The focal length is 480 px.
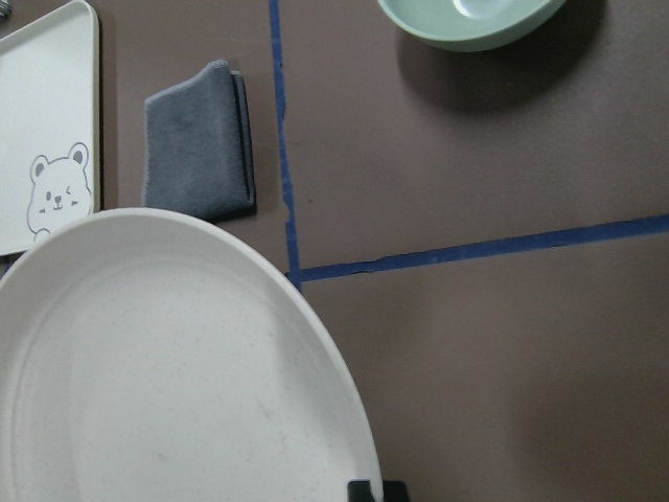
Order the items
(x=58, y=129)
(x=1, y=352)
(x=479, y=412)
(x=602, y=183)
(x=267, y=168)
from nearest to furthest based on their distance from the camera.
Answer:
(x=1, y=352)
(x=602, y=183)
(x=479, y=412)
(x=267, y=168)
(x=58, y=129)

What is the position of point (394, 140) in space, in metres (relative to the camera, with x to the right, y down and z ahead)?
(0.043, -0.080, 0.356)

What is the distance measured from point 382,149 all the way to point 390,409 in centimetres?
18.9

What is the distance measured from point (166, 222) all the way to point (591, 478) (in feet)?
0.910

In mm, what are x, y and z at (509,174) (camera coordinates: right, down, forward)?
(114, -49, 317)

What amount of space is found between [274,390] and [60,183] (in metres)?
0.461

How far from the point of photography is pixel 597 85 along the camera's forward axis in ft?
0.973

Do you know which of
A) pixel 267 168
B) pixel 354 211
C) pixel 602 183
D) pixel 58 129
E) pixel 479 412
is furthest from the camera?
pixel 58 129

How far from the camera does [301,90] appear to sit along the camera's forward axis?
396 mm

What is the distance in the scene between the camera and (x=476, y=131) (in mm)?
329

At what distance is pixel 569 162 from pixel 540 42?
0.082 meters

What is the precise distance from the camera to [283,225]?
1.295ft

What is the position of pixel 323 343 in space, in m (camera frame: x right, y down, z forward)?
(-0.004, 0.033, 0.172)

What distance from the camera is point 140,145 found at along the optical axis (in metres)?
0.480

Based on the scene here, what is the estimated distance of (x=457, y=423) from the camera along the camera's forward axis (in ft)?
1.052

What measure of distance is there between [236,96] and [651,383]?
14.41 inches

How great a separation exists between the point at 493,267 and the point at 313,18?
0.814ft

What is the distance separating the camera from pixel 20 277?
0.671 ft

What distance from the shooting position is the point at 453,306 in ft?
1.075

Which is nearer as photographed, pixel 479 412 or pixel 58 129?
pixel 479 412

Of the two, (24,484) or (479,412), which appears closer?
(24,484)

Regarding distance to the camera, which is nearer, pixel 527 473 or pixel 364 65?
pixel 527 473

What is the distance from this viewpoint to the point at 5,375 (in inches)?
8.60
